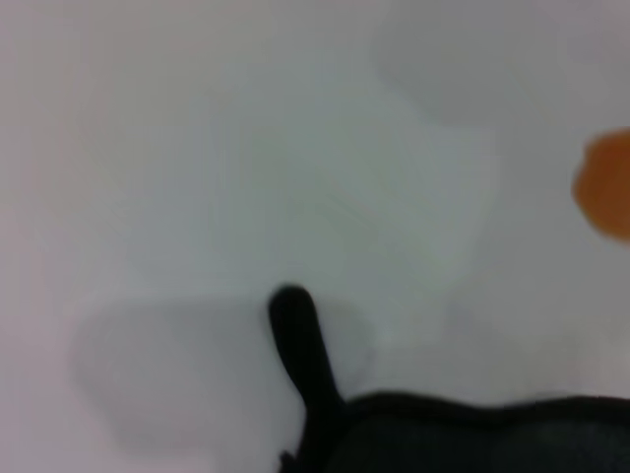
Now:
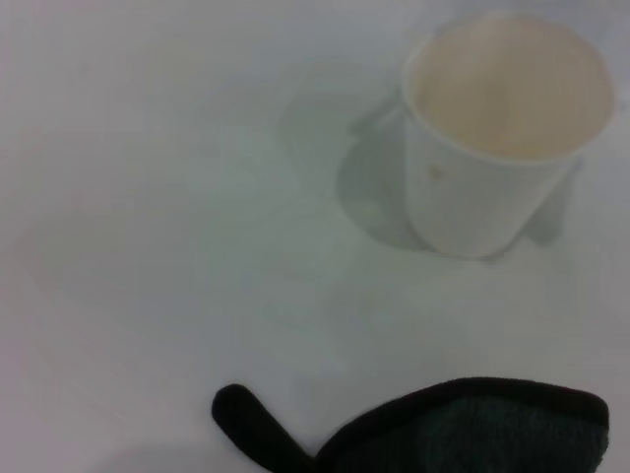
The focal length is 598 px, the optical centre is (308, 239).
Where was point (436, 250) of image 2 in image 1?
out of view
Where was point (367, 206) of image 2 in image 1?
out of view
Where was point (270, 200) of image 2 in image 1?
out of view
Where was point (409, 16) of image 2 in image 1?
out of view
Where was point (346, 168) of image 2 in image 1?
out of view
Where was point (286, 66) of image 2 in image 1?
out of view
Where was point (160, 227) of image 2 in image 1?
out of view
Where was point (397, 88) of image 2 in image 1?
out of view
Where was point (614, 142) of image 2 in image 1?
out of view
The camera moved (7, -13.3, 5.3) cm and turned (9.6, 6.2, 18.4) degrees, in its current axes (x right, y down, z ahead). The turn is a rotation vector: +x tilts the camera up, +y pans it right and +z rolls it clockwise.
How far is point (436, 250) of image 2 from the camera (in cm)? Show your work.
Match in image 1: out of view, so can't triangulate
Estimated depth ≈ 27.0 cm
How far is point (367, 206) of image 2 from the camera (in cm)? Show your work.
Match in image 1: out of view, so can't triangulate
Estimated depth ≈ 28.2 cm
